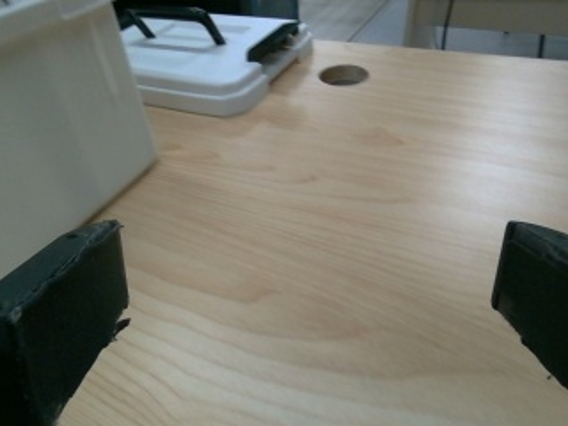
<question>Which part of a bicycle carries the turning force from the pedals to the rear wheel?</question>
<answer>The chain</answer>
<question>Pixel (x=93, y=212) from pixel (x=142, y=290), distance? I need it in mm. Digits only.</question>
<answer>76</answer>
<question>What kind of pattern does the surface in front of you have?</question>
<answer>It has a light wood-grain pattern with wavy lines.</answer>
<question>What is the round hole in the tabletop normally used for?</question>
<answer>It is normally used for passing cables through the desk.</answer>
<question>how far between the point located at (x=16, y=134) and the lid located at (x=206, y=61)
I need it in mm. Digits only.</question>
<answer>211</answer>
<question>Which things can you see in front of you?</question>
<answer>I can see a white plastic container, a white lid with black handles, a wooden tabletop with a round hole, and my two black gripper fingers.</answer>
